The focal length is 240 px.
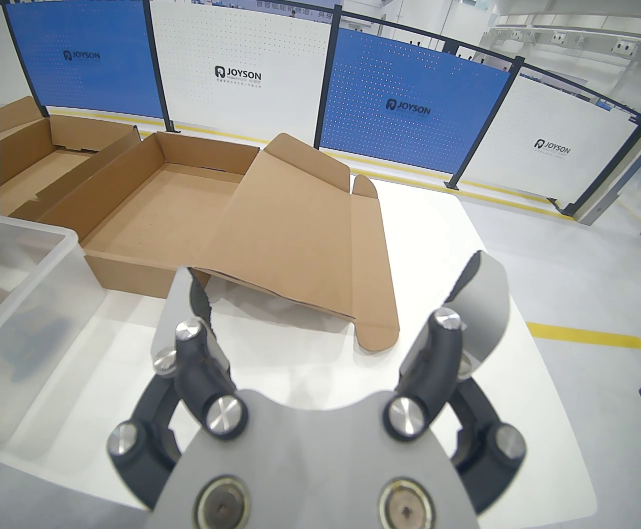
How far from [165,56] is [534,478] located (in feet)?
9.872

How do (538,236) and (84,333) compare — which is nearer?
(84,333)

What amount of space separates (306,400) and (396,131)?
2.460m

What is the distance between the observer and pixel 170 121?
2.317 meters

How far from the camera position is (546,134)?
2.008m

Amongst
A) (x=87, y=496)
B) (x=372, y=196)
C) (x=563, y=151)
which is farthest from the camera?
(x=563, y=151)

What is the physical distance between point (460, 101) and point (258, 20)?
174.5 centimetres

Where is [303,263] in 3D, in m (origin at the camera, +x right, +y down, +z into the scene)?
(-0.021, 0.012, 0.326)

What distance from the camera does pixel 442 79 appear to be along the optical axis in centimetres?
186.2

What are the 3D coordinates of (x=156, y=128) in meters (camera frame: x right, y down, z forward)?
(-1.633, -1.275, 2.315)

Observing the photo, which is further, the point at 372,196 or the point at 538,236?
the point at 538,236

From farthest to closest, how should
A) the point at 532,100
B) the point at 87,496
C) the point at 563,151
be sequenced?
the point at 563,151, the point at 532,100, the point at 87,496

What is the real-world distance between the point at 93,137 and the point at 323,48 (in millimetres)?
1991

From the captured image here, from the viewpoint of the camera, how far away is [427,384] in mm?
66

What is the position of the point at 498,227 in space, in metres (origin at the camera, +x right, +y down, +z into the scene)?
(1.542, -0.243, 2.020)

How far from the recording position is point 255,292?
32.4 cm

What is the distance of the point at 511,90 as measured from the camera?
1.830m

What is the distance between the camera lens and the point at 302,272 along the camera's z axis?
315 mm

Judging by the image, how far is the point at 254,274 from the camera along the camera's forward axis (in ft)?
0.912

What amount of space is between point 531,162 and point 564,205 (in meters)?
0.822

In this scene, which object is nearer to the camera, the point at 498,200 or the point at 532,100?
the point at 532,100

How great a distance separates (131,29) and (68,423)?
2.893 m

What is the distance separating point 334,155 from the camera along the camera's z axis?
2.430m
